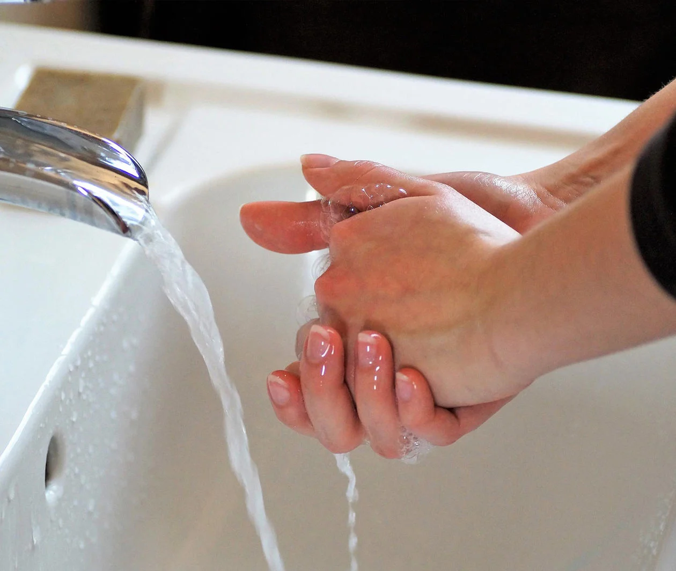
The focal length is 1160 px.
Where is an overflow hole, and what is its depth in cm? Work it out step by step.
Pixel: (52, 461)
Opposite edges: (47, 487), (57, 436)
Span in pixels = √((57 - 47)² + (487 - 436)²) = 52 px
Physical span ≈ 2.4 cm
Distance = focal length · physical span / span in pixels = 1160 · 2.4 / 52 = 53.5 cm
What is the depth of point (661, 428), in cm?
61.6
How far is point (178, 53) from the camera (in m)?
0.717
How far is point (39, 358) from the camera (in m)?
0.523
